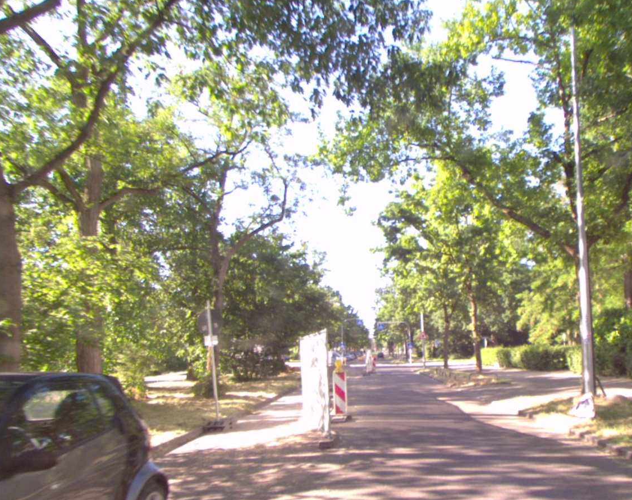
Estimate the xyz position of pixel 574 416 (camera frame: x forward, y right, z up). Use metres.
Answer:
(9.64, 5.47, -3.41)

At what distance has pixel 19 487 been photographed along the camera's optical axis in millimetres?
3426

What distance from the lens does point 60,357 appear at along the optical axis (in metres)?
9.32

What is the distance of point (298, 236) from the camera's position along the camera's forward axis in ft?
68.3

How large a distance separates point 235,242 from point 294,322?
7.86 metres

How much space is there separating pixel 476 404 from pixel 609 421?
6052 mm

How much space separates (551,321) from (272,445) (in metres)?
36.8

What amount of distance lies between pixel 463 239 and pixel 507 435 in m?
13.2

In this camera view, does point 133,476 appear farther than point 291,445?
No

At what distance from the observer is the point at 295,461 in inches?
311

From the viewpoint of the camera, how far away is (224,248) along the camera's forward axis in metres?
25.1

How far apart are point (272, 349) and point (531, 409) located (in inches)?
900

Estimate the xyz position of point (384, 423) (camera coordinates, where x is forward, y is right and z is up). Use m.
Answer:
(11.49, 1.61, -4.04)

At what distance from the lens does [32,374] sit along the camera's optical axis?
9.24 meters

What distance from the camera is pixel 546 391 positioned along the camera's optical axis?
16637 millimetres

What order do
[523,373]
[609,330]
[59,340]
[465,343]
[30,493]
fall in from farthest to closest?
[465,343]
[523,373]
[609,330]
[59,340]
[30,493]

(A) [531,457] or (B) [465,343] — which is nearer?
(A) [531,457]

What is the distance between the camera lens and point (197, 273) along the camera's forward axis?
31.3m

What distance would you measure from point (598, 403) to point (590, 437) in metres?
3.39

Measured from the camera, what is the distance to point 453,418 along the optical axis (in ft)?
39.6

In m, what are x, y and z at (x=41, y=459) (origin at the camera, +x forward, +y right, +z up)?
(3.96, -2.00, -1.56)

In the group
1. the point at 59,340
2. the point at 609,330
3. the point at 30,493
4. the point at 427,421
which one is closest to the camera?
the point at 30,493

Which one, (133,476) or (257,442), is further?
(257,442)
